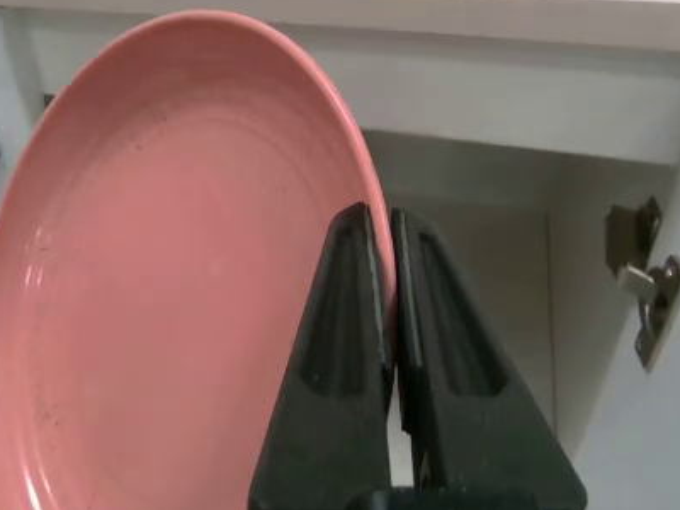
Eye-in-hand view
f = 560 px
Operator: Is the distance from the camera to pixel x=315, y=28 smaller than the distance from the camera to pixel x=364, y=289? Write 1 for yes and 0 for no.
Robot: 0
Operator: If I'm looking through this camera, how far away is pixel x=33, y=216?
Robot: roughly 20.1 centimetres
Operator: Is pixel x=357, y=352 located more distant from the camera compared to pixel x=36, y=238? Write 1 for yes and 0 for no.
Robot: 0
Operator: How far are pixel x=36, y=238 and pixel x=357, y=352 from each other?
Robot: roughly 16.4 centimetres
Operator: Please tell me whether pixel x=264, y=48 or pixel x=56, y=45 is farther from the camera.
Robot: pixel x=56, y=45
